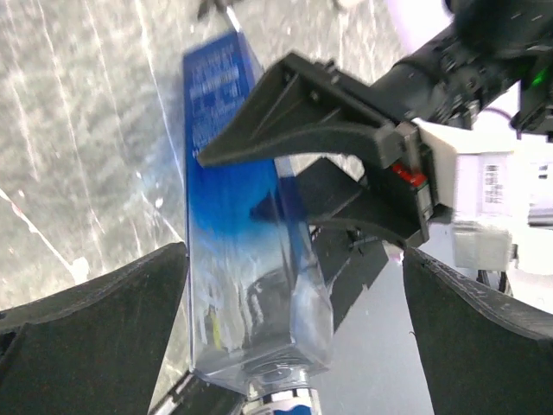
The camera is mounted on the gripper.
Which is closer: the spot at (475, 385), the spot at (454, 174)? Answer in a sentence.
The spot at (475, 385) is closer.

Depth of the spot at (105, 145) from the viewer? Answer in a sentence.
The camera is 12 in from the spot at (105, 145).

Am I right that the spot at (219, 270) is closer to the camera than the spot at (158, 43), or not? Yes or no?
Yes

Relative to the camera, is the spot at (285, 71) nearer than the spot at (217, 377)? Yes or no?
No

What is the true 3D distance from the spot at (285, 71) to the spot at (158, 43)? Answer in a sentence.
I get 7 in.

